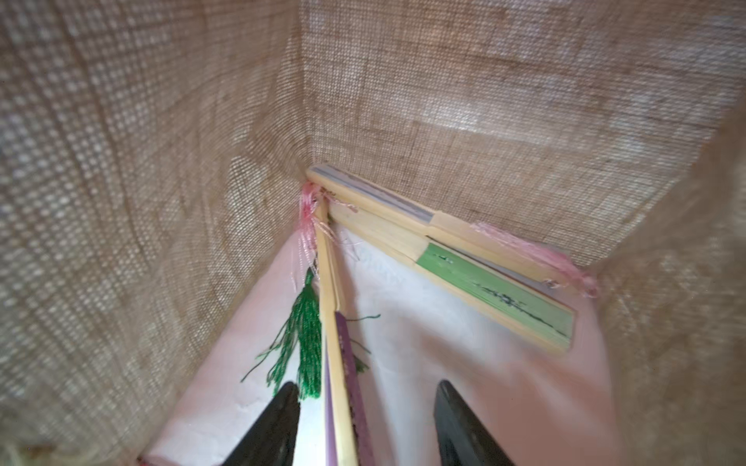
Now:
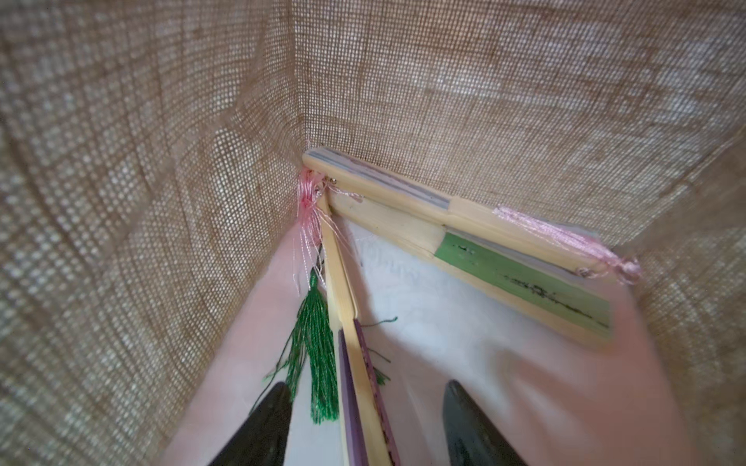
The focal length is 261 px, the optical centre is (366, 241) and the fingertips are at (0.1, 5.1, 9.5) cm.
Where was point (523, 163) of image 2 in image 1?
[500, 186]
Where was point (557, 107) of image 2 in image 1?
[526, 141]
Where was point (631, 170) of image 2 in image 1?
[595, 198]
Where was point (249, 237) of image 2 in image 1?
[255, 241]
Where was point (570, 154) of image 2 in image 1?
[541, 181]
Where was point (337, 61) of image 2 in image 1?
[339, 94]
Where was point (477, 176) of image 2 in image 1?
[461, 195]
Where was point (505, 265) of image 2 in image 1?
[479, 274]
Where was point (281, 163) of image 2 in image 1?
[286, 180]
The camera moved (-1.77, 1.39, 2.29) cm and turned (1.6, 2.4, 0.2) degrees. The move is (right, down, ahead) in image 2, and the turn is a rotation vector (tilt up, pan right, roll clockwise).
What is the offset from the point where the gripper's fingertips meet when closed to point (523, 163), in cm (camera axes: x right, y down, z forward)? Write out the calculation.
In image 1: (500, 186)
Lens distortion: small
With the camera's turn undone = (500, 186) rotated by (-1.6, -2.4, -0.2) degrees = (486, 194)
Shift in x = 486 - 523 = -37 px
Pixels from centre = 486 - 366 = 120 px
Depth = (focal length * move right - pixels from centre * move ahead) / shift = (261 * (-1.77) - 120 * 2.29) / (-37) = (-461.97 - 274.8) / (-37) = -736.77 / (-37) = 19.9 cm
Right of the camera ≈ 11.9 cm
Down from the camera ≈ -5.6 cm
Offset = (right, down, depth) - fingertips = (11.9, -5.6, 19.9) - (0.1, 5.1, 9.5) = (11.8, -10.7, 10.4) cm
Between the fingers? no
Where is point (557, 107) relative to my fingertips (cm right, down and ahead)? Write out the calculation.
In image 1: (526, 141)
Lens distortion: small
With the camera's turn undone = (526, 141) rotated by (-1.6, -2.4, -0.2) degrees = (509, 151)
Shift in x = 509 - 557 = -48 px
Pixels from centre = 509 - 366 = 143 px
Depth = (focal length * move right - pixels from centre * move ahead) / shift = (261 * (-1.77) - 143 * 2.29) / (-48) = (-461.97 - 327.47) / (-48) = -789.44 / (-48) = 16.4 cm
Right of the camera ≈ 12.0 cm
Down from the camera ≈ -7.9 cm
Offset = (right, down, depth) - fingertips = (12.0, -7.9, 16.4) - (0.1, 5.1, 9.5) = (11.9, -13.0, 6.9) cm
Between the fingers? no
